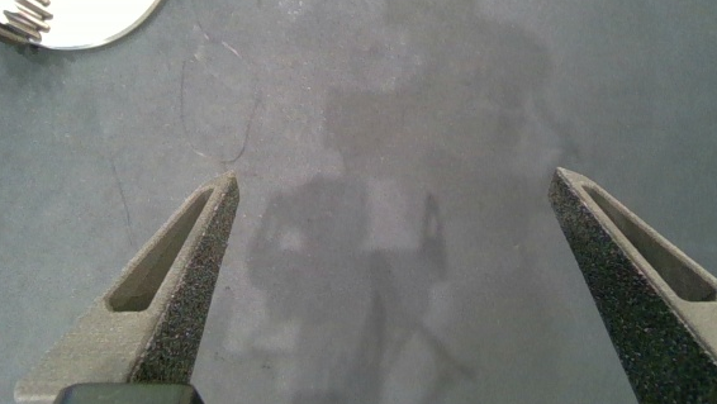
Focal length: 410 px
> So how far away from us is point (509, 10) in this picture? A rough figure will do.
About 276 mm.
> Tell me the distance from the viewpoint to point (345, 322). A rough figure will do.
About 278 mm.
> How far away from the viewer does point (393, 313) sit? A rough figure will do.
About 280 mm.
